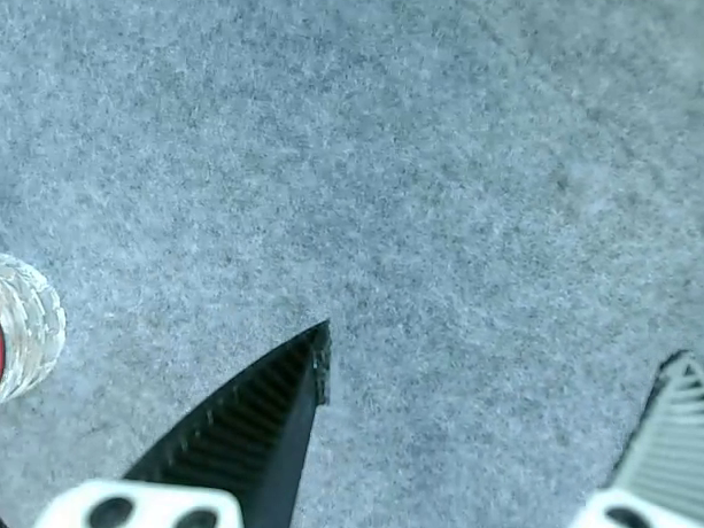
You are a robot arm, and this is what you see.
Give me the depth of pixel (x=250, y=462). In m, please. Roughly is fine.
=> 0.09 m
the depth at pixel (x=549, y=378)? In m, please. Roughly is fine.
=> 0.19 m
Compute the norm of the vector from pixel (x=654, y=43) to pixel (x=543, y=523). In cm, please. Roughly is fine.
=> 18 cm
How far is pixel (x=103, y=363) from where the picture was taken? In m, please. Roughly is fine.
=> 0.22 m
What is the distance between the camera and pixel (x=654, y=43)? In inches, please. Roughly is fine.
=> 7 in
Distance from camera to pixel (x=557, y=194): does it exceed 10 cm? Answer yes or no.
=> yes
